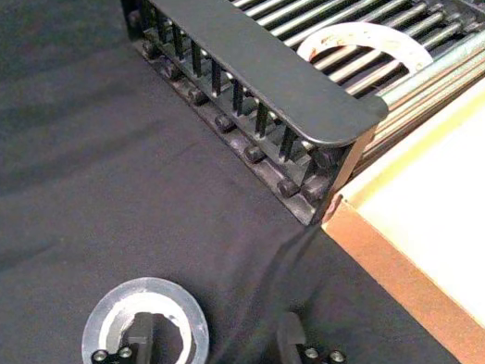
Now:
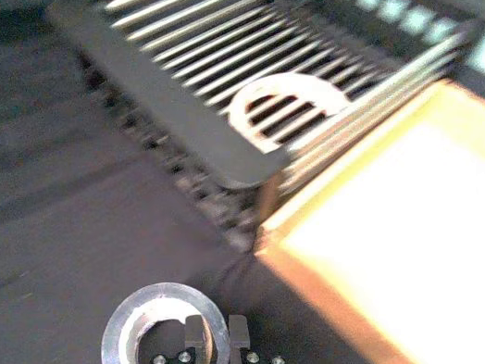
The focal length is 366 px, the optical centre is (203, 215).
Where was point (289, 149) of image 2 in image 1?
[380, 102]
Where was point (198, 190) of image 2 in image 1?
[254, 152]
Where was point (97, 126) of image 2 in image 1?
[139, 79]
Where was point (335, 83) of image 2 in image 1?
[413, 35]
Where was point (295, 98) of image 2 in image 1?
[369, 50]
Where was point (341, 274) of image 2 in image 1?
[419, 255]
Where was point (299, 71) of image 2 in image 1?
[370, 21]
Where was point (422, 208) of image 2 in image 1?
out of view
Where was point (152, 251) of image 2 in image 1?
[201, 219]
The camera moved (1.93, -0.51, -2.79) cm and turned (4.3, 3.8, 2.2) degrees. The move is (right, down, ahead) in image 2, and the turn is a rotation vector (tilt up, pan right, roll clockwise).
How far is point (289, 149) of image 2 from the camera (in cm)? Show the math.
Same point in image 1: (380, 102)
Lens distortion: small
With the camera's turn undone = (380, 102) rotated by (-4.3, -3.8, -2.2) degrees = (344, 128)
Disparity in x = 344 - 289 = 55 px
Pixels from centre = 344 - 203 = 141 px
Depth = (focal length * move right - pixels from centre * move ahead) / disparity = (366 * 1.93 - 141 * (-2.79)) / 55 = (706.38 - (-393.39)) / 55 = 1099.77 / 55 = 20.0 cm
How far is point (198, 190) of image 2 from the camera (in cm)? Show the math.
Same point in image 1: (254, 152)
Lens distortion: small
With the camera's turn undone = (254, 152) rotated by (-4.3, -3.8, -2.2) degrees = (227, 179)
Disparity in x = 227 - 198 = 29 px
Pixels from centre = 227 - 203 = 24 px
Depth = (focal length * move right - pixels from centre * move ahead) / disparity = (366 * 1.93 - 24 * (-2.79)) / 29 = (706.38 - (-66.96)) / 29 = 773.34 / 29 = 26.7 cm
